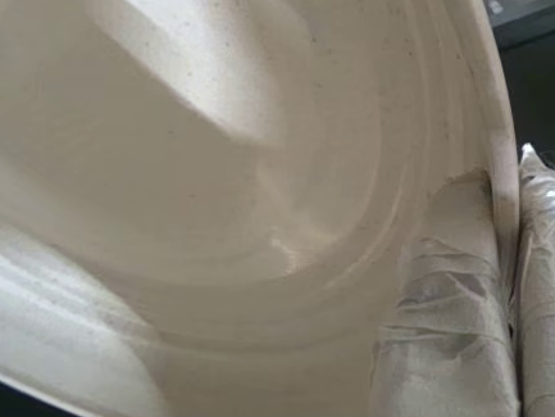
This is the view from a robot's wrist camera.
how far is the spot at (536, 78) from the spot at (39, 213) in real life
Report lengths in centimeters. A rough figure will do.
14
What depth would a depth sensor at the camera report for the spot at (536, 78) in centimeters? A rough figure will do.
24
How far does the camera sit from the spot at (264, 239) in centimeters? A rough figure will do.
19
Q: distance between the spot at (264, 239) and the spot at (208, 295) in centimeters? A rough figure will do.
2
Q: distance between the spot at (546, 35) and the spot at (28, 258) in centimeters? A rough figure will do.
15
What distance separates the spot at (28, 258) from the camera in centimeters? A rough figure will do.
21
